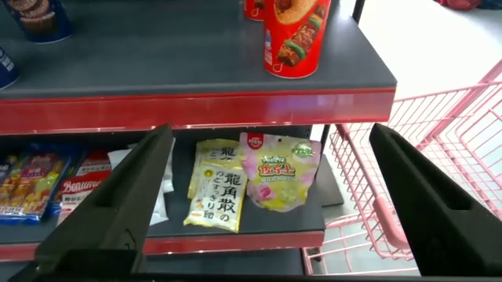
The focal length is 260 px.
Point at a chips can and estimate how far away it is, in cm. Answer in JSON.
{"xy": [39, 15], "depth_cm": 34.7}
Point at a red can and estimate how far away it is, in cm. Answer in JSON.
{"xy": [295, 18], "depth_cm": 24.4}
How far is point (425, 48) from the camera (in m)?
2.365
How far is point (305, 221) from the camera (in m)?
0.616
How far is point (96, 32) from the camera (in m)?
0.395
